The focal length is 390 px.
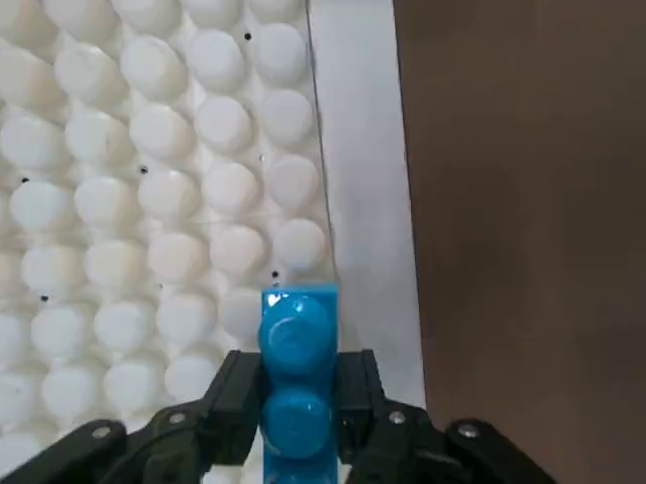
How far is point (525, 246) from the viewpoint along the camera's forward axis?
0.759ft

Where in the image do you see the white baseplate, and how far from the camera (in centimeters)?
[152, 202], 19.2 centimeters

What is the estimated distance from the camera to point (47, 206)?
0.624 feet

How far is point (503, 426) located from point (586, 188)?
0.504 feet

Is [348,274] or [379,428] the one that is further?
[348,274]

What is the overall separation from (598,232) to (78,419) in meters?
0.31

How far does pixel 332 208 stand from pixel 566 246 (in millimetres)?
144

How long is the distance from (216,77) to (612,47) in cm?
22.4

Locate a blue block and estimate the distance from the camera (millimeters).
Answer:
(300,348), 127 millimeters

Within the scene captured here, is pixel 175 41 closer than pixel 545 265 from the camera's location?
Yes

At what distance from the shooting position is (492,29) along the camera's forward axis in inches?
8.70

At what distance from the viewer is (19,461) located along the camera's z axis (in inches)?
7.90

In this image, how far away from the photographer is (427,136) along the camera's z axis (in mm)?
223

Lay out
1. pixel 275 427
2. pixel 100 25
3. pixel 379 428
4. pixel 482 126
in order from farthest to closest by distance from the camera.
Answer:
pixel 482 126 → pixel 100 25 → pixel 275 427 → pixel 379 428

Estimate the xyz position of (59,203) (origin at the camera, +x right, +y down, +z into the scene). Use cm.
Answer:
(-13.2, -2.1, 19.1)

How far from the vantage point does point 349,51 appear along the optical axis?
0.21 metres

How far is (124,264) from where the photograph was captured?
0.633 feet

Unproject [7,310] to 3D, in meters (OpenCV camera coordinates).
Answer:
(-0.162, 0.033, 0.197)

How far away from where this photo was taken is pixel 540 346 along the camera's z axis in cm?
23.7
